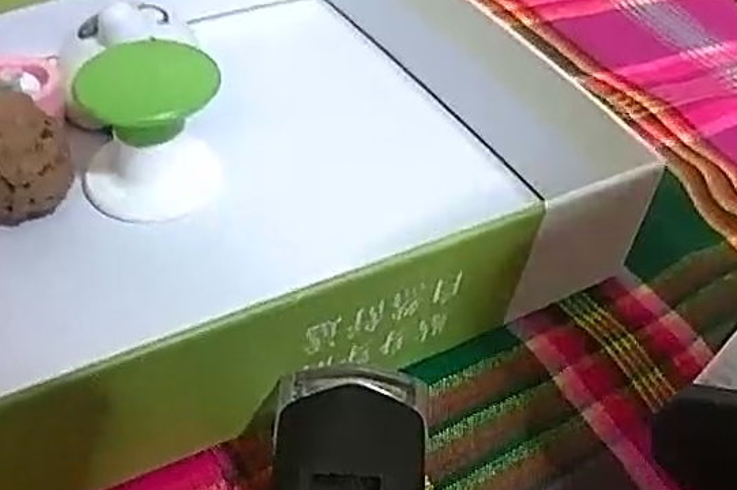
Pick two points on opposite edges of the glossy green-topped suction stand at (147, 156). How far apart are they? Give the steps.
Actual span ≈ 4.3 cm
Endpoints: (144, 40), (149, 222)
Span in pixels = √((149 - 144)² + (222 - 40)²) = 182 px
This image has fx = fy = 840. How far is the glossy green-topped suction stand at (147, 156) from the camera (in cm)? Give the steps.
Distance from the camera = focal length × actual span / span in pixels = 840 × 4.3 / 182 = 19.8 cm
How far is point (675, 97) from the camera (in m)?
0.25
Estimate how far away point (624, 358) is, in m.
0.18
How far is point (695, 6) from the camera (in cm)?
30.4
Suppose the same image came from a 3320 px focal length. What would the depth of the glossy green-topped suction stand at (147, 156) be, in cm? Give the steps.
Distance from the camera = focal length × actual span / span in pixels = 3320 × 4.3 / 182 = 78.4 cm
